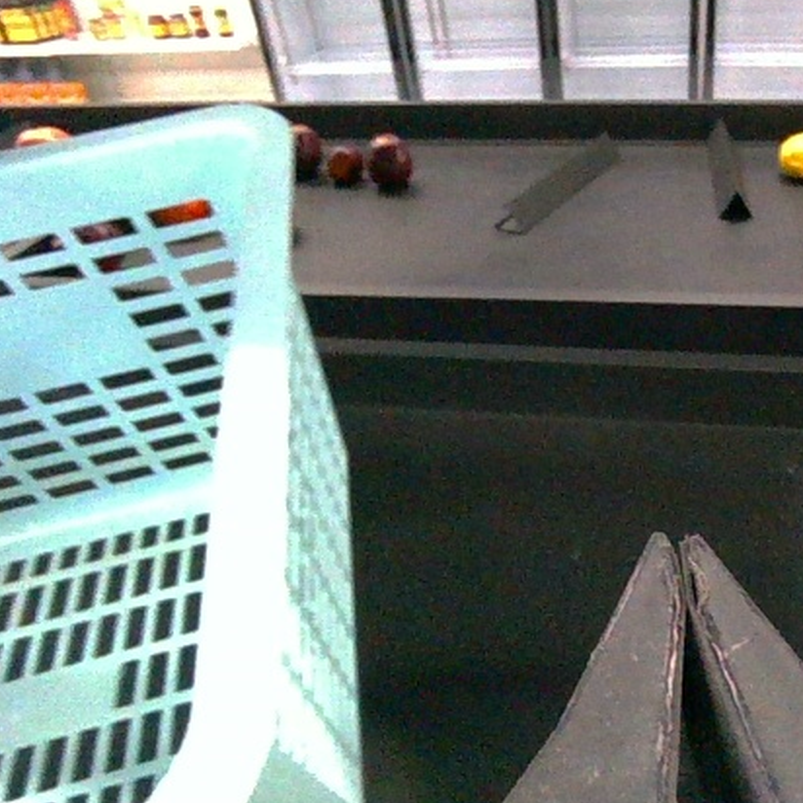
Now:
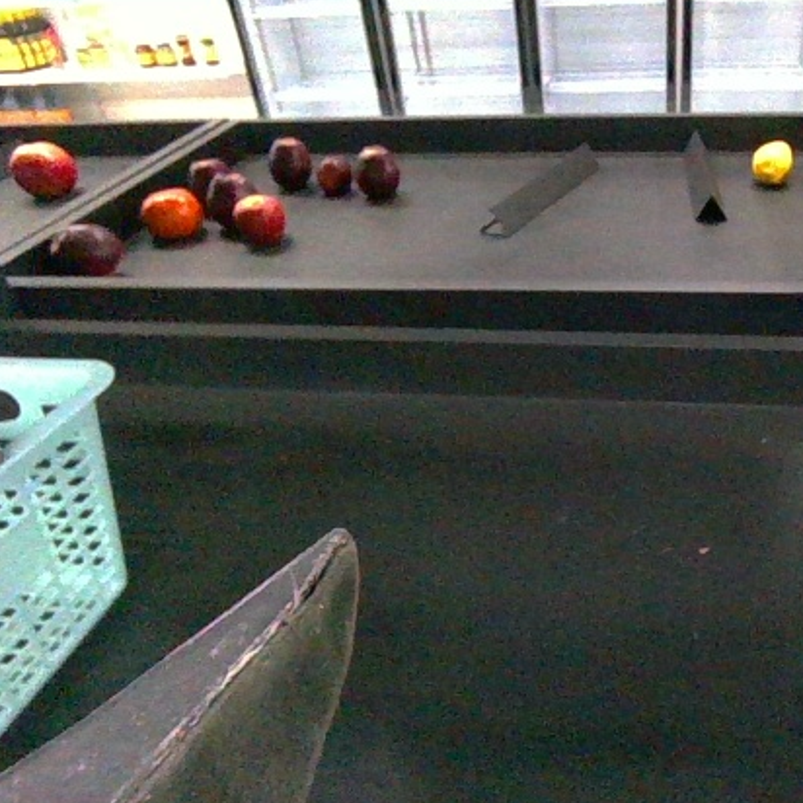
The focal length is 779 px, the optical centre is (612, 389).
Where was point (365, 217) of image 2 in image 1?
[376, 210]
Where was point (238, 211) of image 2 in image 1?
hidden
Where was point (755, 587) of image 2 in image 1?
[781, 636]
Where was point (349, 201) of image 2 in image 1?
[360, 192]
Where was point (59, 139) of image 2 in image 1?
[66, 124]
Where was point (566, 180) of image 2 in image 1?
[584, 171]
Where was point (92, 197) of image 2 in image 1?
hidden
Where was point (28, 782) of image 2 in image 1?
on the gripper
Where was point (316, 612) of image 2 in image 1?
on the gripper
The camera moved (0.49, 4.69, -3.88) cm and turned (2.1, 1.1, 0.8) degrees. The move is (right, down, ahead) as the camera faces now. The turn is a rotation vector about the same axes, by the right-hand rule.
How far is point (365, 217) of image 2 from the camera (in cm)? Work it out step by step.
In image 1: (376, 210)
Lens distortion: small
Without the rotation = (376, 210) rotated by (-2.1, -1.1, -0.8) degrees = (359, 242)
Shift in y = 242 - 217 = 25 px
Pixels from centre = 242 - 389 = -147 px
Depth = (focal length × move down - pixels from centre × move ahead) / shift = (779 × 4.69 - (-147) × (-3.88)) / 25 = (3653.51 - 570.36) / 25 = 3083.15 / 25 = 123.3 cm
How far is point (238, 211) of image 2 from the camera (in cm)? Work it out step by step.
In image 1: hidden, so can't triangulate
Depth by eye ≈ 117.0 cm
